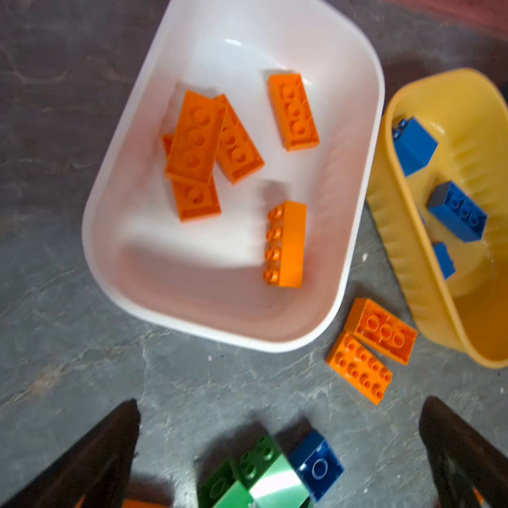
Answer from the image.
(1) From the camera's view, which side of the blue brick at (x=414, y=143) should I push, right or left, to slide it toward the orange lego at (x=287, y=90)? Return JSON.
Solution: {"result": "right"}
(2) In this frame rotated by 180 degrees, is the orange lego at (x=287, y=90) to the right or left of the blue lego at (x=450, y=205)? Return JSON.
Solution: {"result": "right"}
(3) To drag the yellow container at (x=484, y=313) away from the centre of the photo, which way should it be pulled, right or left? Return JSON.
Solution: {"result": "right"}
